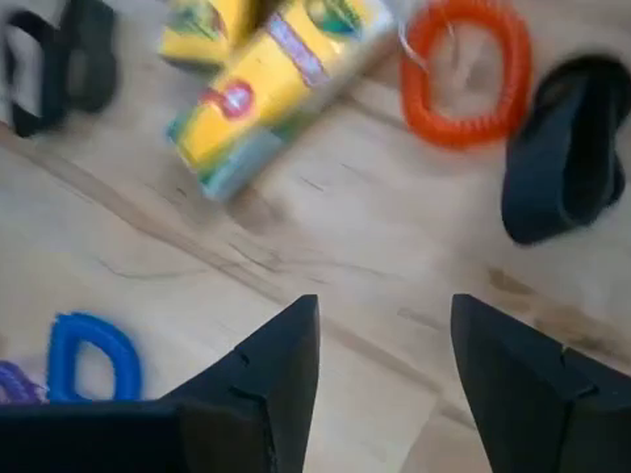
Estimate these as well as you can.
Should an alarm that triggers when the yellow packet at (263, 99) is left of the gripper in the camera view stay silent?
no
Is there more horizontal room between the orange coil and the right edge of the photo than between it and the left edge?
no
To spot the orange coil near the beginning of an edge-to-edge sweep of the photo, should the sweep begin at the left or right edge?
right
